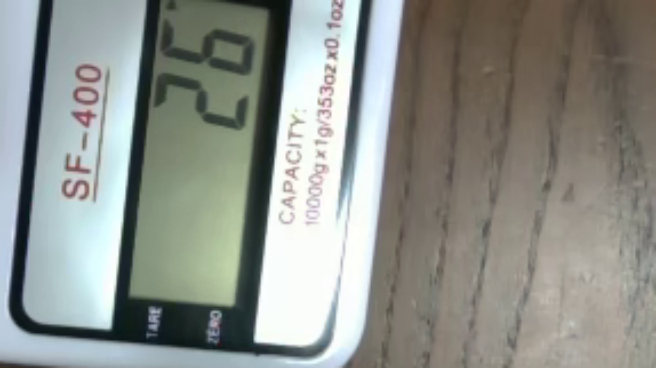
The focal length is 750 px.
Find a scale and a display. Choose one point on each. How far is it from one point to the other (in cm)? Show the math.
Scale: at (67, 190), depth ≈ 12.4 cm
Display: at (204, 101), depth ≈ 12.7 cm
Gap in the image plane ≈ 2.8 cm
Depth gap = 12.7 - 12.4 = 0.3 cm
Straight-line distance = √(gap in the image plane² + depth gap²) = √(2.8² + 0.3²) = 2.8 cm
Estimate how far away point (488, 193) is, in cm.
15.0
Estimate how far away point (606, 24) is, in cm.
15.0
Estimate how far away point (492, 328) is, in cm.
15.1
